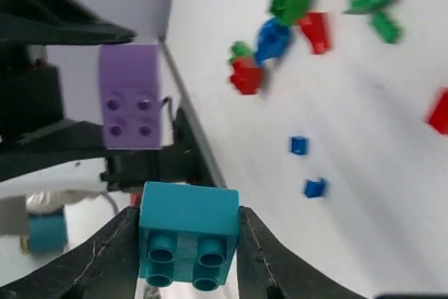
If two balls were rolled at equal speed straight from the camera, one to the purple brick at (128,77) and one to the light blue brick at (189,223), which object would be hit first, the purple brick at (128,77) or the light blue brick at (189,223)?
1. the light blue brick
2. the purple brick
=> 1. the light blue brick
Which image half, right or left, should the arm drop a lid in so it is on the other side from the purple brick at (128,77)?
1. right
2. left
=> 1. right
